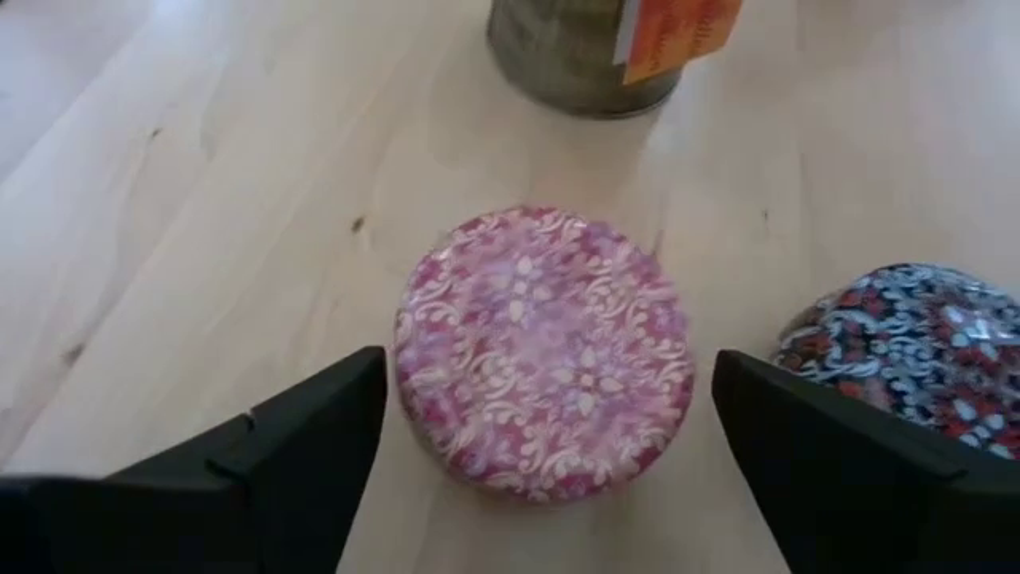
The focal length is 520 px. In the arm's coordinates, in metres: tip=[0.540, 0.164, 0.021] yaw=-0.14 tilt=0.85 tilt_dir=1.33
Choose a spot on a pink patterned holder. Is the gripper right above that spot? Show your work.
Pink patterned holder: at (542, 345)
Going straight down, the gripper lands at: (558, 375)
Error right in the picture ≈ -0.005 m
Error up in the picture ≈ 0.003 m
Picture right, in the arm's axes = (cos(yaw), sin(yaw)) = (cos(-0.14), sin(-0.14)) = (0.990, -0.140)
Picture up, in the arm's axes = (-sin(yaw), cos(yaw)) = (0.140, 0.990)
Move = error right × picture right + error up × picture up = -0.005 × (0.990, -0.140) + 0.003 × (0.140, 0.990) = (-0.005, 0.004) m
New position = tip + move = (0.540, 0.164) + (-0.005, 0.004) = (0.535, 0.168) m
Distance to move = √((-0.005)² + 0.004²) = 0.006 m
Lined up (within 0.02 m)? 0.006 < 0.02, so yes
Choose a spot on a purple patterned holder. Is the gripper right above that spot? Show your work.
Purple patterned holder: at (909, 345)
Going straight down, the gripper lands at: (558, 375)
Error right in the picture ≈ 0.076 m
Error up in the picture ≈ 0.007 m
Picture right, in the arm's axes = (cos(yaw), sin(yaw)) = (cos(-0.14), sin(-0.14)) = (0.990, -0.140)
Picture up, in the arm's axes = (-sin(yaw), cos(yaw)) = (0.140, 0.990)
Move = error right × picture right + error up × picture up = 0.076 × (0.990, -0.140) + 0.007 × (0.140, 0.990) = (0.076, -0.004) m
New position = tip + move = (0.540, 0.164) + (0.076, -0.004) = (0.616, 0.160) m
Distance to move = √(0.076² + (-0.004)²) = 0.076 m
Lined up (within 0.02 m)? 0.076 ≥ 0.02, so no
